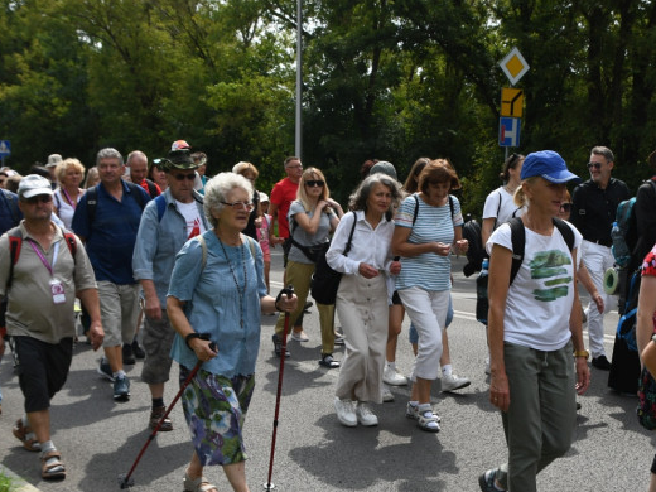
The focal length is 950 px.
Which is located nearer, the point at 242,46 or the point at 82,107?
the point at 242,46

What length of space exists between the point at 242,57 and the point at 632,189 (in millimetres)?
21264

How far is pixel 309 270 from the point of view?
980cm

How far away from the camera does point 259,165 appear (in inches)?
1549

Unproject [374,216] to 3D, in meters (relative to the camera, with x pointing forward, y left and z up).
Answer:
(7.28, -0.35, 0.22)

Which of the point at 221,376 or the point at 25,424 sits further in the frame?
the point at 25,424

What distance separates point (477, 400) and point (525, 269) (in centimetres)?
341

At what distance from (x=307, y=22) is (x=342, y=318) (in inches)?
1130

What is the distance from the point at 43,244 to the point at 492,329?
3.39 meters

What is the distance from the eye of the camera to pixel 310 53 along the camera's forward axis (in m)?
32.0

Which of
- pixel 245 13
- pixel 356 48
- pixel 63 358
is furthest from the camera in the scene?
pixel 245 13

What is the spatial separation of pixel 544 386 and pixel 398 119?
2768 centimetres

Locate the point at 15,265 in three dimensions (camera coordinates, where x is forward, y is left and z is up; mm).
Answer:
(6373, 1995, -136)

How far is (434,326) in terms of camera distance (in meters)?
7.20

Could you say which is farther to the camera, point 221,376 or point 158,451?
point 158,451

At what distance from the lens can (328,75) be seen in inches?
1247

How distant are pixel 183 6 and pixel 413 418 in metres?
37.8

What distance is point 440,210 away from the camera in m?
7.37

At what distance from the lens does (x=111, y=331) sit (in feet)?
27.5

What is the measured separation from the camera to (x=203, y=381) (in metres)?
5.20

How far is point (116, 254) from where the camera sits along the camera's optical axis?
8.45 metres

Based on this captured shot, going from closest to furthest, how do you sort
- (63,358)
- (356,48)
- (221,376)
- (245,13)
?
1. (221,376)
2. (63,358)
3. (356,48)
4. (245,13)

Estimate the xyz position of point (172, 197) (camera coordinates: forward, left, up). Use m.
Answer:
(7.58, 1.19, 0.37)
